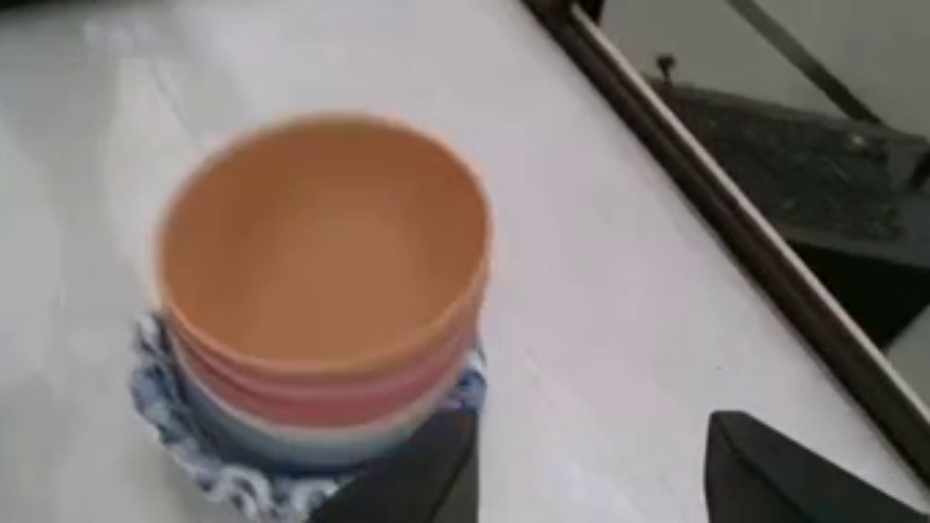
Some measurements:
[request] How deep is the orange bowl near (324, 239) relative to the fingertips, in the gripper's pointing direction (metres)? Reply in plain English.
[reply] Along the tool axis, the orange bowl near (324, 239) sits beyond the tool tip by 0.332 meters.
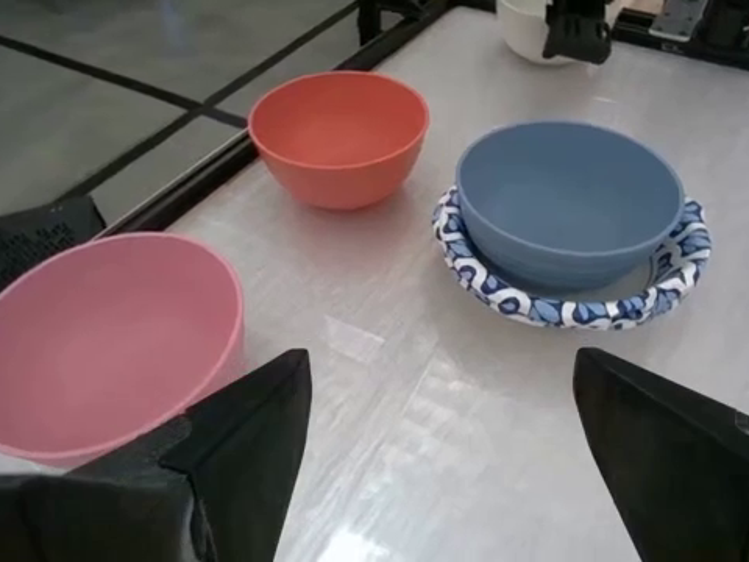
[request] How deep is the pink bowl near (102, 344) relative to the fingertips, in the gripper's pointing direction (metres)? Reply in plain English.
[reply] Along the tool axis, the pink bowl near (102, 344) sits beyond the tool tip by 0.199 meters.
